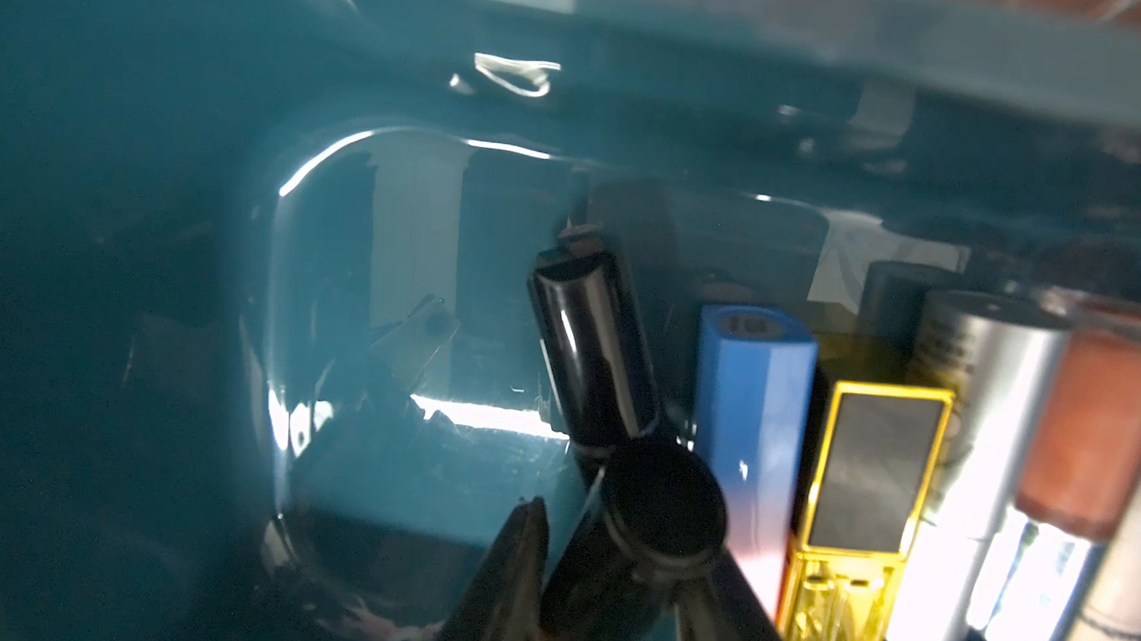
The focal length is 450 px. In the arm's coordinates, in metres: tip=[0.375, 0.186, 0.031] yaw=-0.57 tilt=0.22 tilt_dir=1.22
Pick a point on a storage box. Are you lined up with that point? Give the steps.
Storage box: at (191, 145)
Where the gripper would land: (608, 522)
Error right in the picture ≈ -0.073 m
Error up in the picture ≈ 0.072 m
Picture right, in the arm's axes = (cos(yaw), sin(yaw)) = (cos(-0.57), sin(-0.57)) = (0.842, -0.540)
Picture up, in the arm's axes = (-sin(yaw), cos(yaw)) = (0.540, 0.842)
Move = error right × picture right + error up × picture up = -0.073 × (0.842, -0.540) + 0.072 × (0.540, 0.842) = (-0.023, 0.100) m
Target = tip + move = (0.375, 0.186) + (-0.023, 0.100) = (0.352, 0.286) m
Distance to move = √((-0.023)² + 0.100²) = 0.103 m
Lined up (within 0.02 m)? 0.103 ≥ 0.02, so no
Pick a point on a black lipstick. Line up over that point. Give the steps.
Black lipstick: at (662, 502)
Where the gripper would land: (608, 522)
Error right in the picture ≈ 0.009 m
Error up in the picture ≈ 0.023 m
Picture right, in the arm's axes = (cos(yaw), sin(yaw)) = (cos(-0.57), sin(-0.57)) = (0.842, -0.540)
Picture up, in the arm's axes = (-sin(yaw), cos(yaw)) = (0.540, 0.842)
Move = error right × picture right + error up × picture up = 0.009 × (0.842, -0.540) + 0.023 × (0.540, 0.842) = (0.020, 0.015) m
Target = tip + move = (0.375, 0.186) + (0.020, 0.015) = (0.395, 0.201) m
Distance to move = √(0.020² + 0.015²) = 0.025 m
Lined up already (within 0.02 m)? 0.025 ≥ 0.02, so no
